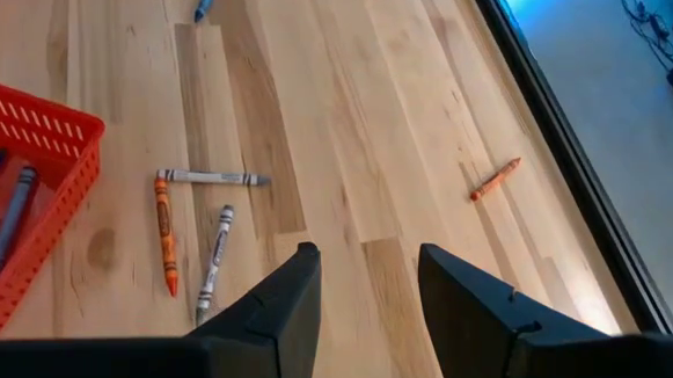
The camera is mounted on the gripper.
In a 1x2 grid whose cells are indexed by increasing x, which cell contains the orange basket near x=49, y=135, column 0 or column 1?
Column 0

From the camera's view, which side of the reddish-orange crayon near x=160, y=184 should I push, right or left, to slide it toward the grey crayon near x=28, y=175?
Right

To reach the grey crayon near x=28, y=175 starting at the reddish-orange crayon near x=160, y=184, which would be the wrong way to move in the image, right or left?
Right

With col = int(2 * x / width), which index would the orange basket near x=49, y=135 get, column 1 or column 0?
Column 0

